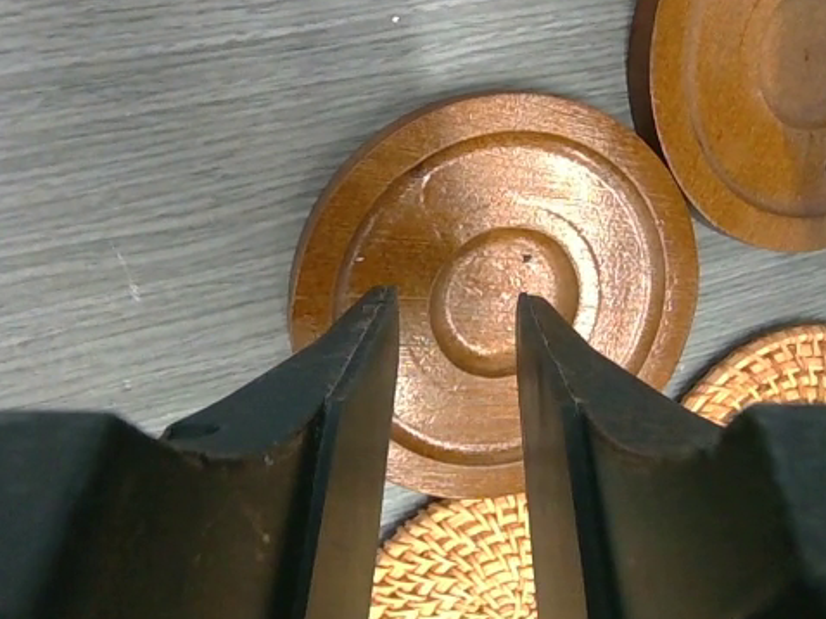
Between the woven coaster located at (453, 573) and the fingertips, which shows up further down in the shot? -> In the shot, the woven coaster located at (453, 573) appears further down.
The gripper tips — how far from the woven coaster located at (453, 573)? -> Around 3.7 inches, I'd say.
